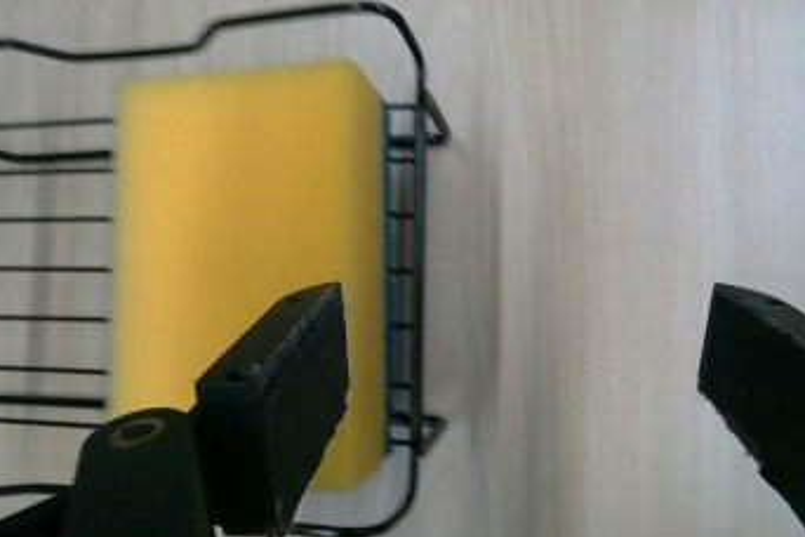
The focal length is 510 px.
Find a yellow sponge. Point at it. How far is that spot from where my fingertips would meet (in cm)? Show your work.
Where the fingertips would meet: at (523, 316), depth ≈ 11.4 cm
Yellow sponge: at (250, 147), depth ≈ 13.9 cm
Ahead = object depth − fingertip depth = 13.9 − 11.4 = 2.5 cm
Right of the fingertips ≈ -7.2 cm
Down from the fingertips ≈ -4.5 cm
Total distance = √(ahead² + right² + down²) = √(2.5² + (-7.2)² + (-4.5)²) = 8.9 cm
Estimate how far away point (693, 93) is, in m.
0.184
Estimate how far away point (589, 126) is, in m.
0.189
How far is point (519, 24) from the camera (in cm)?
19.4
